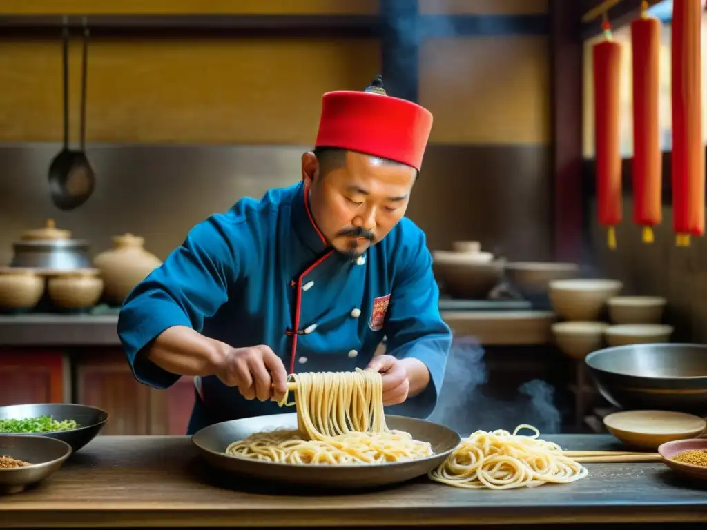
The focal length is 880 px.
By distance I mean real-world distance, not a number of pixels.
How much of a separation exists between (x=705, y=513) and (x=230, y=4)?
4.29 metres

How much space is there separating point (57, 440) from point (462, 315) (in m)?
2.61

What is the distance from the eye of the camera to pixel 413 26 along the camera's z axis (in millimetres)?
5051

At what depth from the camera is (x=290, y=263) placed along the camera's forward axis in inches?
95.9

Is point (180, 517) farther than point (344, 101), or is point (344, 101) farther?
point (344, 101)

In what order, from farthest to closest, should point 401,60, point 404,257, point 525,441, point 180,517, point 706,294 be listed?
1. point 401,60
2. point 706,294
3. point 404,257
4. point 525,441
5. point 180,517

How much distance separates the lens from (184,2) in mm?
5215

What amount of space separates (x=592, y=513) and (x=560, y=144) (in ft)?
12.2

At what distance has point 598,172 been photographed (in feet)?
12.4

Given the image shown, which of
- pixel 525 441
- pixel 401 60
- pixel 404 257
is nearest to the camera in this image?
pixel 525 441

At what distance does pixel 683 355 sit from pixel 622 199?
2020 millimetres

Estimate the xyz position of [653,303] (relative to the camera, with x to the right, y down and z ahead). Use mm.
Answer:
(1366, 174, 4000)

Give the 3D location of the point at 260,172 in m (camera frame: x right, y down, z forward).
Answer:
(-0.55, -0.55, 5.20)

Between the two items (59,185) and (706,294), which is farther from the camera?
(59,185)

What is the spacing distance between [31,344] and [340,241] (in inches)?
99.2

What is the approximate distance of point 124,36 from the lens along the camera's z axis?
5.17 metres

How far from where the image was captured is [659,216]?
332 cm

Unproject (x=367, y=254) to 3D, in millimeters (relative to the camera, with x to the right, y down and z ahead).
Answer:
(40, -30, 2486)

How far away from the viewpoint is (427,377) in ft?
7.51

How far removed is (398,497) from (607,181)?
7.53 feet

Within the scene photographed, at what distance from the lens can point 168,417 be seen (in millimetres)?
4203

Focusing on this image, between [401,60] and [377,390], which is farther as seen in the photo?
[401,60]

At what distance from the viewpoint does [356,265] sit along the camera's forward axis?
2.45m
